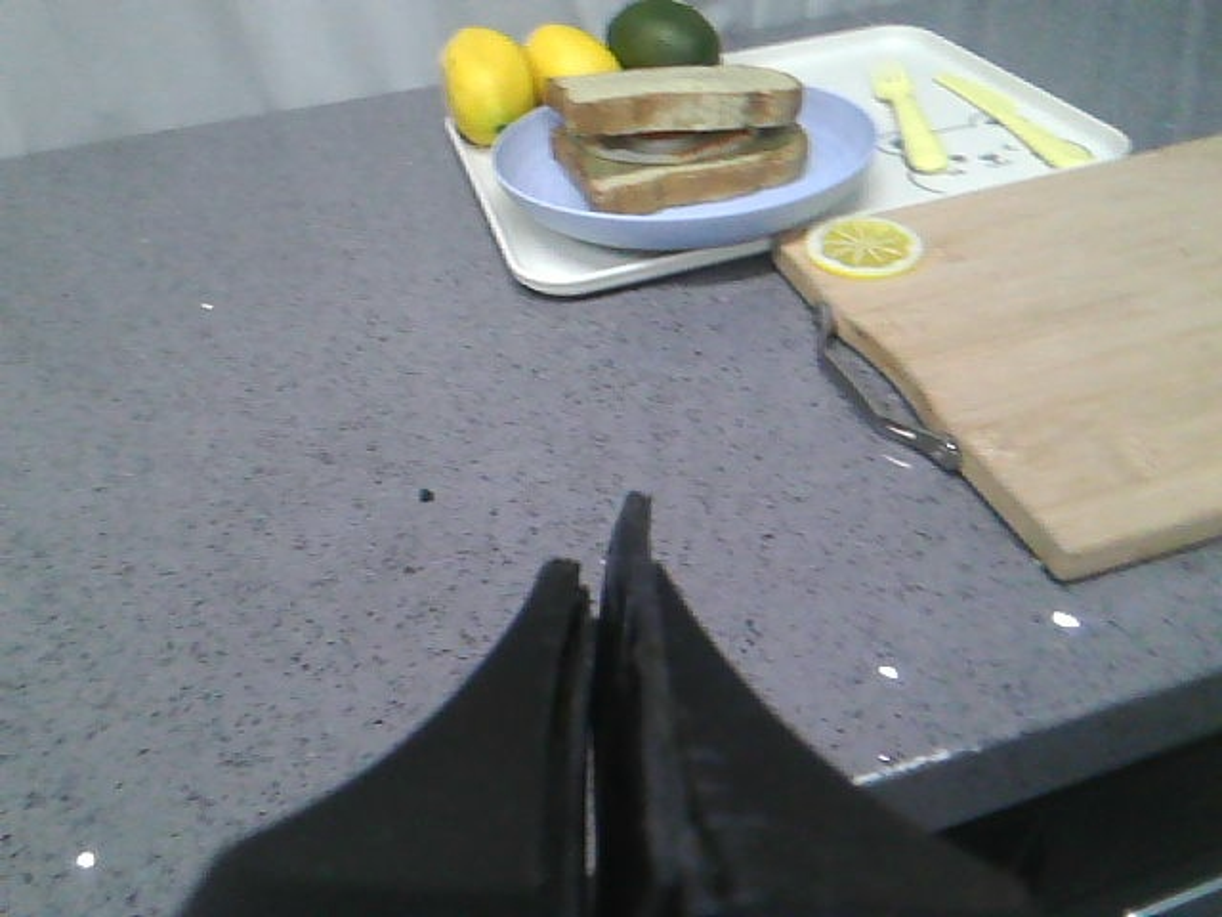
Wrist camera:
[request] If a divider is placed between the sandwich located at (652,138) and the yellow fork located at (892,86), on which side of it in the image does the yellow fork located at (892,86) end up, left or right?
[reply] right
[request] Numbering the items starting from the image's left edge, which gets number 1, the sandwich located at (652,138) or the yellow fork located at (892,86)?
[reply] the sandwich
